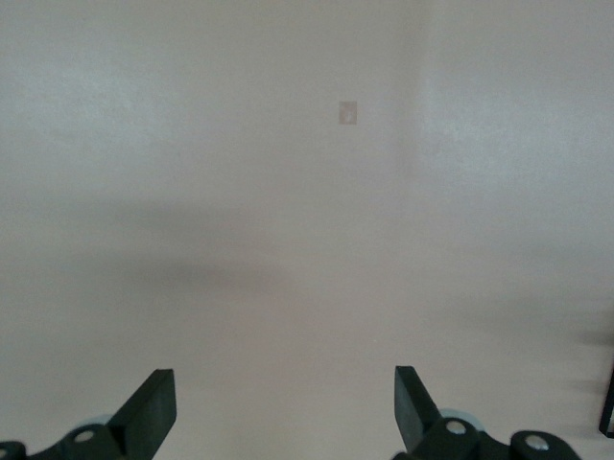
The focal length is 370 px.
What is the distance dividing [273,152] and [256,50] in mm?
133

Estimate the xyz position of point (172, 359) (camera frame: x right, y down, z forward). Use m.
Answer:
(-0.208, 0.190, 0.560)

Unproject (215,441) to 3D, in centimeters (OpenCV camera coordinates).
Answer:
(-14.9, 32.7, 58.2)

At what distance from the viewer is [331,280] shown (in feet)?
1.745

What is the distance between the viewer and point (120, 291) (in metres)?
0.543

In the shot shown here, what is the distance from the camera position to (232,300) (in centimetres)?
54.1

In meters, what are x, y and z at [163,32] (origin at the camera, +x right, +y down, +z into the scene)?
(-0.191, -0.263, 0.480)

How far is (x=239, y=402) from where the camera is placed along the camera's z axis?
0.569 meters

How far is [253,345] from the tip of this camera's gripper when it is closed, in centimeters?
40.8

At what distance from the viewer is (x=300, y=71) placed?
484mm

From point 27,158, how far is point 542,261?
734 millimetres

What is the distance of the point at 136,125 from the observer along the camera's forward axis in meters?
0.501

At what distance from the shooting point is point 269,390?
0.564 m

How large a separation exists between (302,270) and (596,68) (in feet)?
1.526

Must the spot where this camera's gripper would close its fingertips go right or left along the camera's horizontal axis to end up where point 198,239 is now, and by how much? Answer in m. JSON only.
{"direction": "left", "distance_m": 0.148}

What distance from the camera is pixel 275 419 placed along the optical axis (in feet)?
1.878

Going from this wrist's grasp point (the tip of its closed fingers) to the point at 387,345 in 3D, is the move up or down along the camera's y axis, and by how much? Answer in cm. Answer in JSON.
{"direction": "down", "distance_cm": 10.2}

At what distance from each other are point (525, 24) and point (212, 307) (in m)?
0.564

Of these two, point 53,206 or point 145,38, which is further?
point 53,206

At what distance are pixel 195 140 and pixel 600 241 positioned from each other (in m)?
0.575

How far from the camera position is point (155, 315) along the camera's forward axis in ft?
1.798

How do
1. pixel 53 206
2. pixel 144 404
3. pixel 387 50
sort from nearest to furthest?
pixel 144 404, pixel 387 50, pixel 53 206

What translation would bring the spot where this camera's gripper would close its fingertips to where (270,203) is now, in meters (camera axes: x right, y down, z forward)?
(-0.045, -0.104, 0.351)

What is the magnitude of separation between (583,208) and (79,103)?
0.702m

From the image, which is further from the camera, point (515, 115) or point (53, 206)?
point (53, 206)

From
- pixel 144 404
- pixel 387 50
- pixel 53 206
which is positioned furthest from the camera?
pixel 53 206

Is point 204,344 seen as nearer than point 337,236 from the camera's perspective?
No
